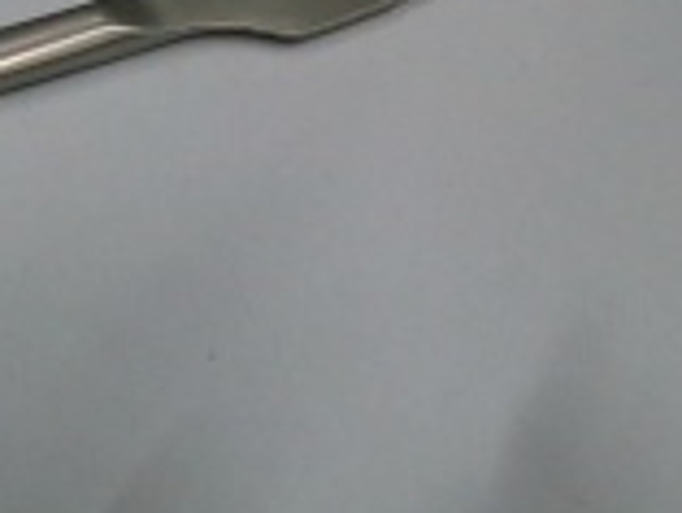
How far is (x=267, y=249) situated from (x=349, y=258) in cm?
1.4

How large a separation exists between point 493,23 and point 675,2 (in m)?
0.045

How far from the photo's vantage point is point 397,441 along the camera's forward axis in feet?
0.449

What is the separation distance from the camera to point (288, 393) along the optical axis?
13.8cm

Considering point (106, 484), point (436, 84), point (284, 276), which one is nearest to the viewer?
point (106, 484)

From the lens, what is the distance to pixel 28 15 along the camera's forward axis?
0.574 ft

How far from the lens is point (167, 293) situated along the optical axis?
14.5 centimetres

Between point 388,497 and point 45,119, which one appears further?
point 45,119

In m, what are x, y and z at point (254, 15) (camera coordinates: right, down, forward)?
(-0.017, -0.046, 0.179)

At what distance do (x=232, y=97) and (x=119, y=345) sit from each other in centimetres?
5.5

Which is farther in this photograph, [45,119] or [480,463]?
[45,119]

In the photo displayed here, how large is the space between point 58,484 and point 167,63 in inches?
3.24

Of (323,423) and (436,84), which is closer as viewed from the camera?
(323,423)

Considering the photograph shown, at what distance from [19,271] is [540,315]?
83 mm

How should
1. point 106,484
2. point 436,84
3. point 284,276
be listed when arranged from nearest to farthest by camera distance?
point 106,484, point 284,276, point 436,84

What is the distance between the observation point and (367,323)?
0.485 ft

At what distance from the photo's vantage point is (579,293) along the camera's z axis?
158 mm

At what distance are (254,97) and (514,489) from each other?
82 millimetres

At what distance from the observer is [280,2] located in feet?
0.599

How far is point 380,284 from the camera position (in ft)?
0.499

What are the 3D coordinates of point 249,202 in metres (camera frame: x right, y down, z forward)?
(-0.016, -0.009, 0.157)

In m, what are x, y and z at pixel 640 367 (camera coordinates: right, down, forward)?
(0.047, 0.018, 0.152)

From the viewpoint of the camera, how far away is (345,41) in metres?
0.184
